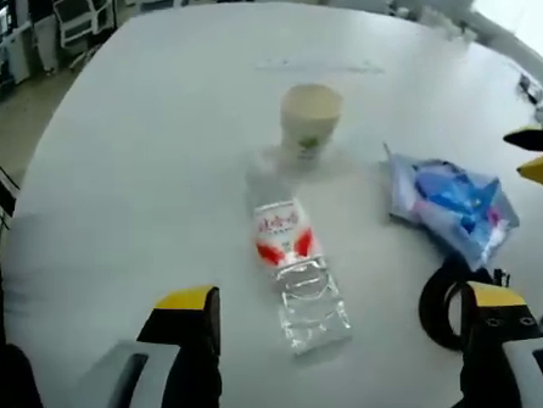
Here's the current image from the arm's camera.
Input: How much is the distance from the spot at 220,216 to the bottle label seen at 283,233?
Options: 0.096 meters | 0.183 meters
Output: 0.096 meters
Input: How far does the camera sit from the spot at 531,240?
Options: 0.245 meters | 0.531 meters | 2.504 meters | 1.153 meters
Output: 0.245 meters
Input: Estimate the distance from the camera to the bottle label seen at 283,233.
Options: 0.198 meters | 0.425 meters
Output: 0.198 meters
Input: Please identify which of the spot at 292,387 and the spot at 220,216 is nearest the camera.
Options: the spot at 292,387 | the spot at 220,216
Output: the spot at 292,387
